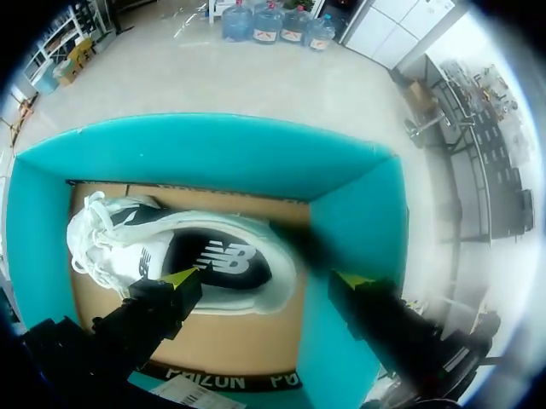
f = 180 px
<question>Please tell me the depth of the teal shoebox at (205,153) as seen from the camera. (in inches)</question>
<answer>4.3 inches</answer>
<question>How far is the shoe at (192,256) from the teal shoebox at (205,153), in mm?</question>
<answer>98 millimeters</answer>
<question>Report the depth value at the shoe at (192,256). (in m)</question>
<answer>0.156 meters</answer>
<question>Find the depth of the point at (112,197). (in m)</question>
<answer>0.184 meters</answer>
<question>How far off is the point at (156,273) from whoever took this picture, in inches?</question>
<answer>3.9 inches</answer>
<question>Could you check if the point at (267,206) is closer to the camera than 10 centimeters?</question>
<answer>no</answer>
